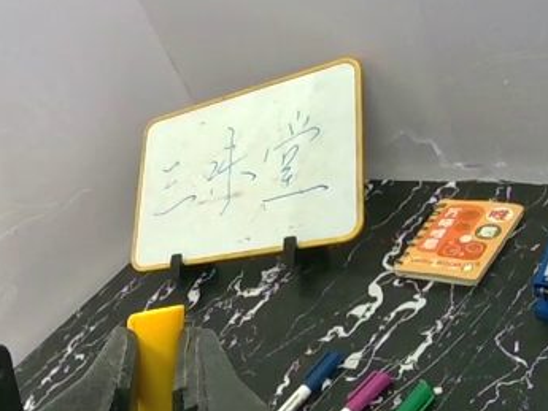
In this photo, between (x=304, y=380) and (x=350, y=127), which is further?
(x=350, y=127)

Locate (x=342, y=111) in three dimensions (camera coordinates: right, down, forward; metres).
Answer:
(0.070, -0.097, 0.684)

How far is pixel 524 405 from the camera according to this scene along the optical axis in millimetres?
418

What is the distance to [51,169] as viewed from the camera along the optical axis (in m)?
0.790

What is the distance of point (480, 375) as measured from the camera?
45.4cm

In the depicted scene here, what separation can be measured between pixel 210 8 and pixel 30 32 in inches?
8.83

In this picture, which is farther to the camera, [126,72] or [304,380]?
[126,72]

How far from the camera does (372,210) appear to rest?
70.1 cm

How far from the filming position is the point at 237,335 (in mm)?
604

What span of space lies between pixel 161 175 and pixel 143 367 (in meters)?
0.660

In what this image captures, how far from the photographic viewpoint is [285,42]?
75.8 centimetres

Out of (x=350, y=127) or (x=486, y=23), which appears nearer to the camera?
(x=486, y=23)

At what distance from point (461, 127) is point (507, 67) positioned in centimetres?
8.3

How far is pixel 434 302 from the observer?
53.6 centimetres

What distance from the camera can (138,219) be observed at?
77.8 centimetres

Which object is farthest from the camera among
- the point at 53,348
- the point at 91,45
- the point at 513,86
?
the point at 91,45

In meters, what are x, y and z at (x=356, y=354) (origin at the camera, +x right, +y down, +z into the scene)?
(0.068, 0.124, 0.519)

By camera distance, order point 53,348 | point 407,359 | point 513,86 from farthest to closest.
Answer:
point 53,348 → point 513,86 → point 407,359

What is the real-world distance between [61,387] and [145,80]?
0.442m

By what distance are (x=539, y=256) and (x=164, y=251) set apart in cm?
39.9

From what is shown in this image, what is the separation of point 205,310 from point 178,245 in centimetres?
9.9

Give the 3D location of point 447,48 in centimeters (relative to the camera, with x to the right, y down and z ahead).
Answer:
(16.2, -14.7, 63.3)

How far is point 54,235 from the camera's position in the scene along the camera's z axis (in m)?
0.797
